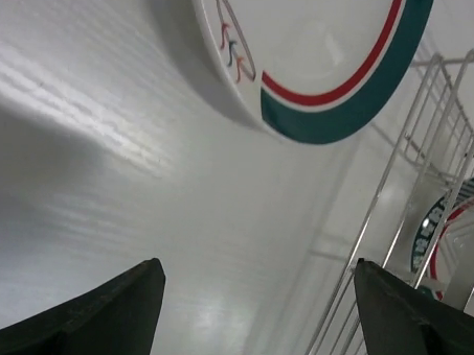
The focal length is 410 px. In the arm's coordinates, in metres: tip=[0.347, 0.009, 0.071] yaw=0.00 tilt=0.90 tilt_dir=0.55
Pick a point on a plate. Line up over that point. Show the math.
Plate: pixel (311, 45)
Spot straight below the gripper: (155, 217)
Error right in the image ≈ 0.102 m
Error up in the image ≈ 0.070 m
Image right, in the arm's axes = (cos(yaw), sin(yaw)) = (cos(0.00), sin(0.00)) = (1.000, 0.000)
Image up, in the arm's axes = (-sin(yaw), cos(yaw)) = (0.000, 1.000)
Move = error right × image right + error up × image up = 0.102 × (1.000, 0.000) + 0.070 × (0.000, 1.000) = (0.102, 0.070) m
Target = tip + move = (0.347, 0.009) + (0.102, 0.070) = (0.449, 0.079) m
Distance to move = √(0.102² + 0.070²) = 0.124 m
Lined up before moving (within 0.02 m)? 0.124 ≥ 0.02, so no
